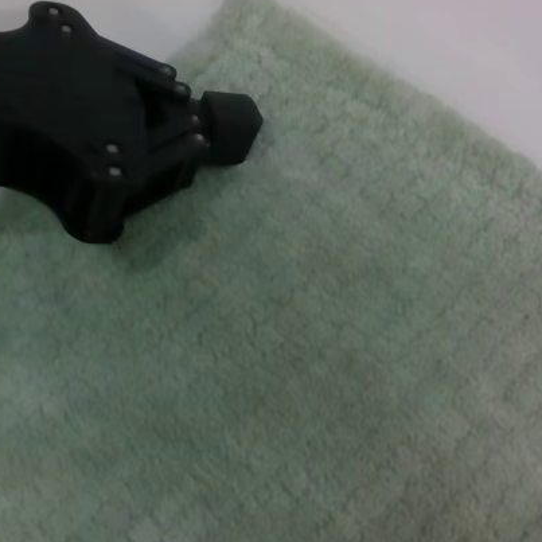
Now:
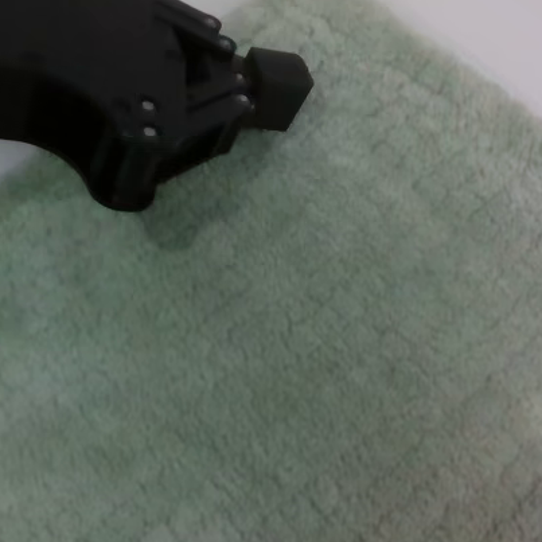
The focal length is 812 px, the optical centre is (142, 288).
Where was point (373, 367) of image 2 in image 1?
[332, 359]
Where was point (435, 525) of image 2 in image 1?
[397, 499]
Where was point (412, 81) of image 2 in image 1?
[353, 98]
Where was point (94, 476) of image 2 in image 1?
[81, 477]
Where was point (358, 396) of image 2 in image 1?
[320, 386]
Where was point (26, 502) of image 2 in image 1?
[18, 505]
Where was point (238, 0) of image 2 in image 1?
[191, 34]
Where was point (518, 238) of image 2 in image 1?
[458, 233]
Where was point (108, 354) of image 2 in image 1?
[88, 364]
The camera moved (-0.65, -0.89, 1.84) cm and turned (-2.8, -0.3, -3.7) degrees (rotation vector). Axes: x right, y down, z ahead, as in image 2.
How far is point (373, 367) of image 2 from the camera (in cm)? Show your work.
In image 1: (332, 359)
Lens distortion: small
Corrected for the turn = (332, 359) rotated by (2.8, 0.3, 3.7) degrees = (332, 331)
Parallax in x = 332 - 373 = -41 px
Pixels from centre = 332 - 142 = 190 px
Depth = (focal length × move right - pixels from centre × move ahead) / parallax = (812 × (-0.65) - 190 × 1.84) / (-41) = (-527.8 - 349.6) / (-41) = -877.4 / (-41) = 21.4 cm
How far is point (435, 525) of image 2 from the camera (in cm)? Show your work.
In image 1: (397, 499)
Lens distortion: small
Corrected for the turn = (397, 499) rotated by (2.8, 0.3, 3.7) degrees = (386, 473)
Parallax in y = 473 - 525 = -52 px
Pixels from centre = 473 - 288 = 185 px
Depth = (focal length × move down - pixels from centre × move ahead) / parallax = (812 × (-0.89) - 185 × 1.84) / (-52) = (-722.68 - 340.4) / (-52) = -1063.08 / (-52) = 20.4 cm
